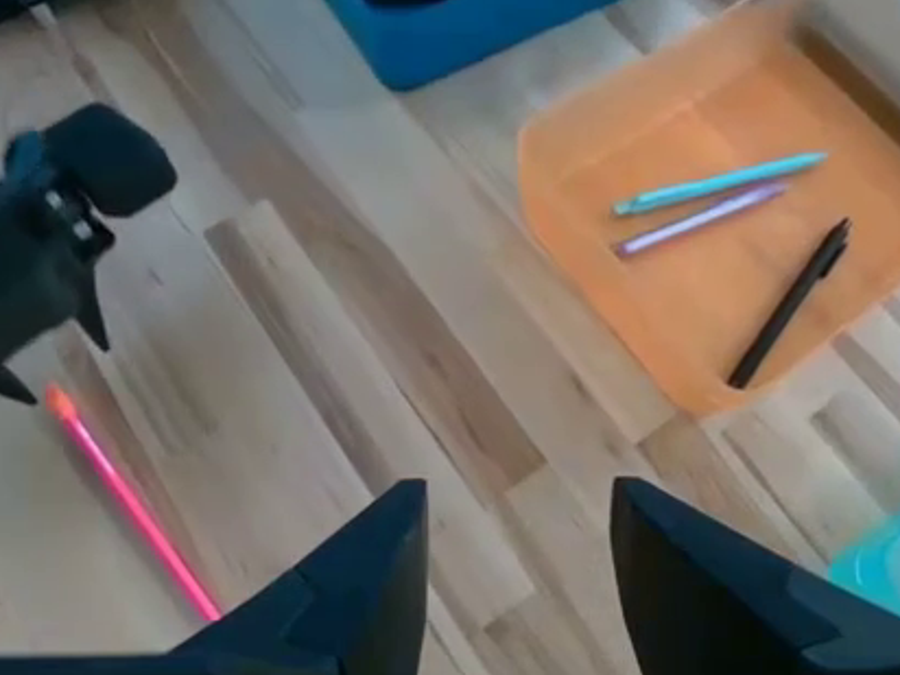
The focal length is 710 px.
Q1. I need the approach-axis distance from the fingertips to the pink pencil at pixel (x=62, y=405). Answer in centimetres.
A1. 26.2 cm

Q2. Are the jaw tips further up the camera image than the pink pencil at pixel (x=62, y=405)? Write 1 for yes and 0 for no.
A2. 0

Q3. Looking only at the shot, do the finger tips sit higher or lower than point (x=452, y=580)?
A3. Higher

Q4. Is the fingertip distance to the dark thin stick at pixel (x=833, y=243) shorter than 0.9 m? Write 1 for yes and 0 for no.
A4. 1

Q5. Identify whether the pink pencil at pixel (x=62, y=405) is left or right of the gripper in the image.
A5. Left

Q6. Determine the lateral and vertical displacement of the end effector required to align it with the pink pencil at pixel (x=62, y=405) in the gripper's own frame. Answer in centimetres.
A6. 23.1 cm to the left; 9.0 cm down

